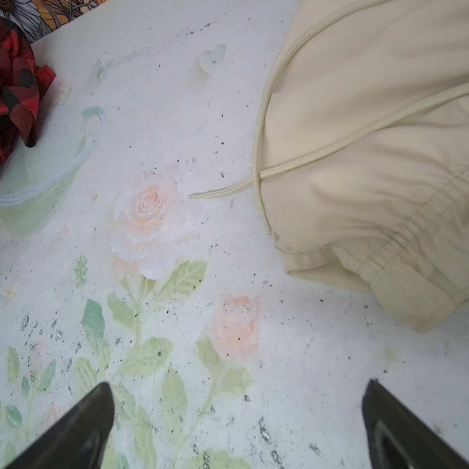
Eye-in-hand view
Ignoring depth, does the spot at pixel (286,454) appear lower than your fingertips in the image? yes
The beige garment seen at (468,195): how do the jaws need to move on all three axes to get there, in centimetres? 10.6 cm right; 5.1 cm up; 5.4 cm forward
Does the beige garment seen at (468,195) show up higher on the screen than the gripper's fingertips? yes
